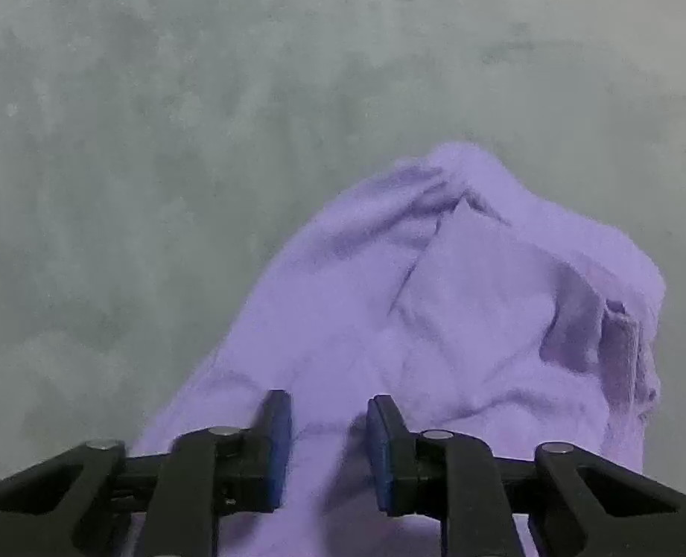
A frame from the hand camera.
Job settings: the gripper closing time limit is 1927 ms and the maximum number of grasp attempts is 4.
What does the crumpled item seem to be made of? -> Soft fabric
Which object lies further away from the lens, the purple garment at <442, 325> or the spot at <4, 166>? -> The spot at <4, 166>.
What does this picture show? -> A dark two-jaw gripper is held open over a rumpled purple cloth on a grey surface.
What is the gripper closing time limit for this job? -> 1927 ms
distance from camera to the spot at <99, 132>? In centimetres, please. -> 23.6 cm.
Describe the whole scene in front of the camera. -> A crumpled piece of light purple cloth lies on a plain grey surface with faint blotchy marks. Two dark gripper jaws reach in from the bottom edge, in front of the lower part of the cloth. Nothing else is lying on the surface in view.
